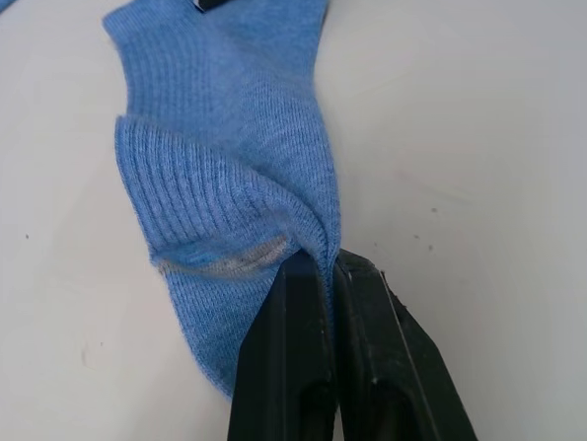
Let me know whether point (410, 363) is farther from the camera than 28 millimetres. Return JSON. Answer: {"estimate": true}
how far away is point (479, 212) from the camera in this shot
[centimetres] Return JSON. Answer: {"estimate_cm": 10.9}
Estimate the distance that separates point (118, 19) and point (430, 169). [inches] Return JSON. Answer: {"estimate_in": 5.7}
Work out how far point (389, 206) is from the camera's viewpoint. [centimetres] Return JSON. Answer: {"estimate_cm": 11.2}
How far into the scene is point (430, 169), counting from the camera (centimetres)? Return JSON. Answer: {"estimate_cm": 11.7}
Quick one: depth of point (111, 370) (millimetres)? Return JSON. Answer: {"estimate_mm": 105}
